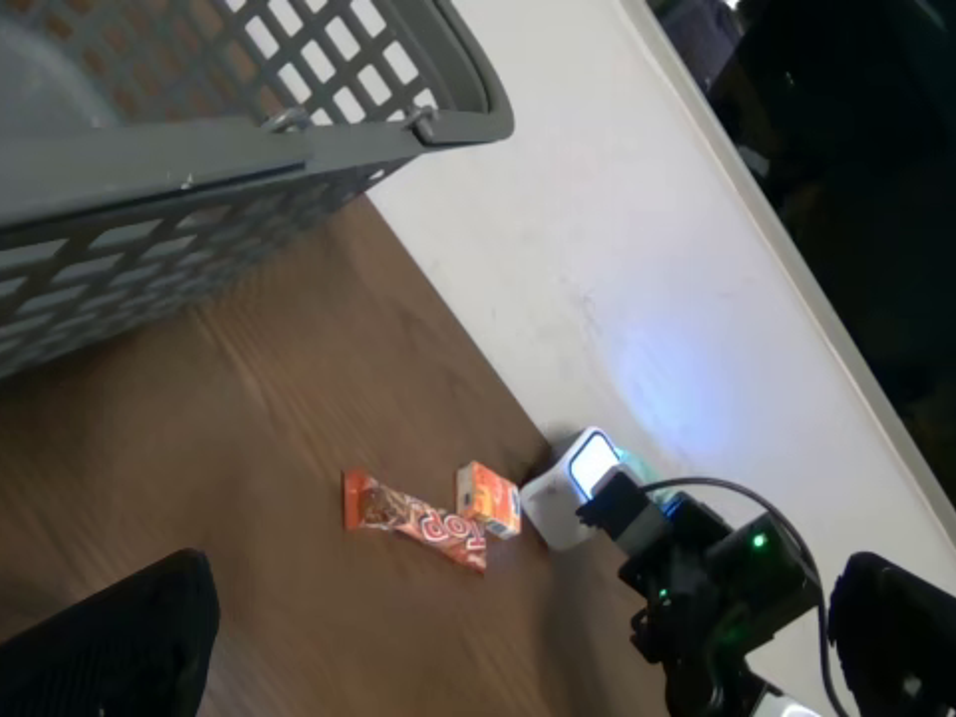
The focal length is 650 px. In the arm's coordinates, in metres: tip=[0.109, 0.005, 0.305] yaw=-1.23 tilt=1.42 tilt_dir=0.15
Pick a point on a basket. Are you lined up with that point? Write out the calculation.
Basket: pixel (128, 140)
Where the gripper would land, going straight down: left of the picture
Gap right in the picture ~ -0.079 m (as if seen from straight overhead; perspective puts the point's pixel right of the landing spot)
Gap up in the picture ~ 0.081 m
Picture right, in the arm's axes = (cos(yaw), sin(yaw)) = (cos(-1.23), sin(-1.23)) = (0.334, -0.942)
Picture up, in the arm's axes = (-sin(yaw), cos(yaw)) = (0.942, 0.334)
Move = gap right * picture right + gap up * picture up = -0.079 * (0.334, -0.942) + 0.081 * (0.942, 0.334) = (0.050, 0.101) m
New position = tip + move = (0.109, 0.005) + (0.050, 0.101) = (0.159, 0.106) m
Distance to move = sqrt(0.050**2 + 0.101**2) = 0.113 m
Lined up (within 0.02 m)? 0.113 >= 0.02, so no
